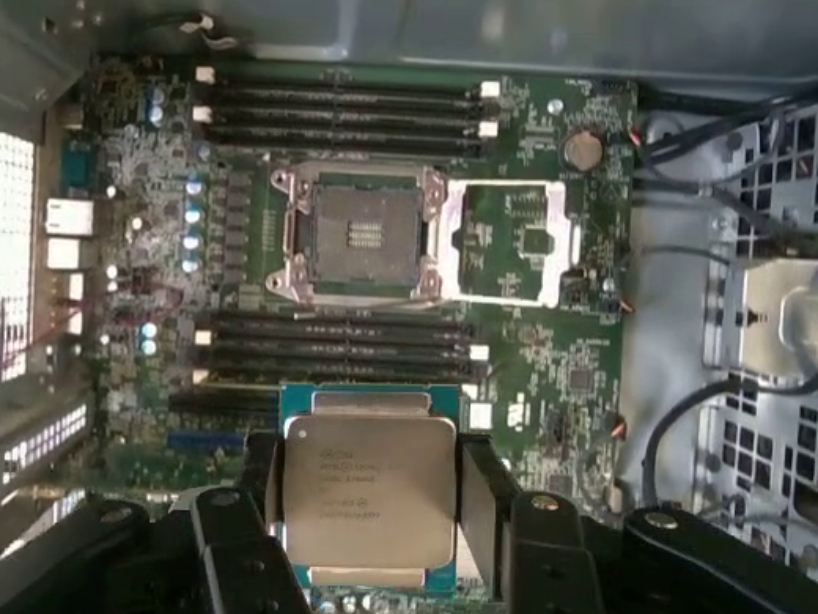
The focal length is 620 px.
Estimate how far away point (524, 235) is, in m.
0.335
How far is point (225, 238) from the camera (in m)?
0.331
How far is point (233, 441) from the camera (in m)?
0.336
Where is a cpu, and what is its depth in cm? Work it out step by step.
Location: (361, 491)
Endpoints: (361, 585), (369, 391)
Apparent size = √((369 − 361)² + (585 − 391)²) = 194 px
Physical size ≈ 4.8 cm
Depth = focal length × physical size ÷ apparent size = 620 × 4.8 ÷ 194 = 15.3 cm
